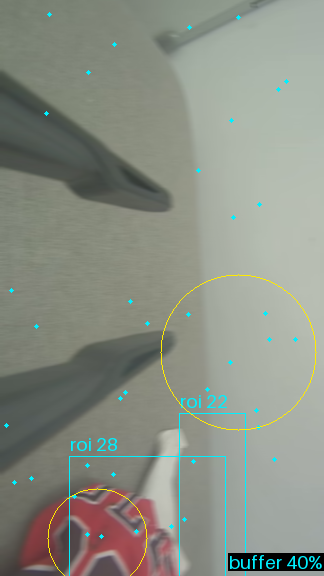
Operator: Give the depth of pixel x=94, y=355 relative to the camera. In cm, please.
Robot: 8.2
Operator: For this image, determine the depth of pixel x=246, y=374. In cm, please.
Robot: 63.9
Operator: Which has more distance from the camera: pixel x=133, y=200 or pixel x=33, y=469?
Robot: pixel x=33, y=469
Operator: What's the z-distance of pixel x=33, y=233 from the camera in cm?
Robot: 23.6
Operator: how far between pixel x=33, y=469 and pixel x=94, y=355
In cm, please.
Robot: 19.7
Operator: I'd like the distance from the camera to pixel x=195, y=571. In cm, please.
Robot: 41.2
